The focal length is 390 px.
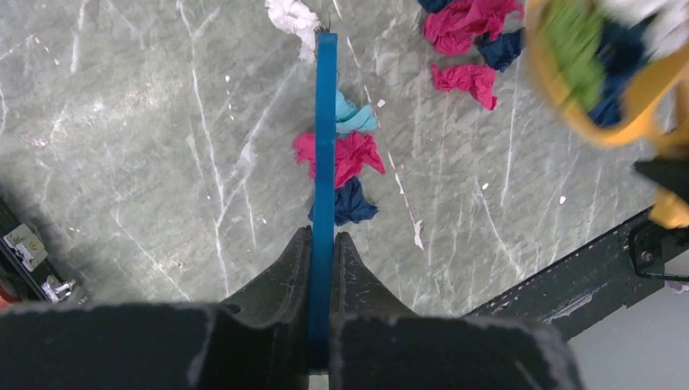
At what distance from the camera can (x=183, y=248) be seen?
12.59 inches

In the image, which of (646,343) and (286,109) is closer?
(286,109)

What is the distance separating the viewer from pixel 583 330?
49.4cm

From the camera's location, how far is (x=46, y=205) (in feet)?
0.921

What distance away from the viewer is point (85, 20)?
0.258m

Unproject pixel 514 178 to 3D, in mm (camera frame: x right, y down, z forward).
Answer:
(176, -17, 401)

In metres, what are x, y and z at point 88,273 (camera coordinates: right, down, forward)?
(-0.201, 0.062, 0.302)

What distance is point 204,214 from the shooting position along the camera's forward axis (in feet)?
1.040

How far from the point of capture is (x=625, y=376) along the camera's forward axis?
1.791ft

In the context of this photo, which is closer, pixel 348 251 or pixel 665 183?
pixel 348 251

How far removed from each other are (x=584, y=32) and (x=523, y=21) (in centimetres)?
22.3

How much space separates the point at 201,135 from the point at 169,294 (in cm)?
13.8

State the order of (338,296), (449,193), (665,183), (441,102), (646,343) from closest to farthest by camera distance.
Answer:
1. (338,296)
2. (665,183)
3. (441,102)
4. (449,193)
5. (646,343)

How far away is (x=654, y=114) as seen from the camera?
20.6 cm

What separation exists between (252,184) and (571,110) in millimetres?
233

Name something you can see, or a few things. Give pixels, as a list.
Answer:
- small blue hand brush (326, 136)

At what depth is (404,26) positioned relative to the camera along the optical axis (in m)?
0.323

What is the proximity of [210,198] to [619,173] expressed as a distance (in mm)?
445
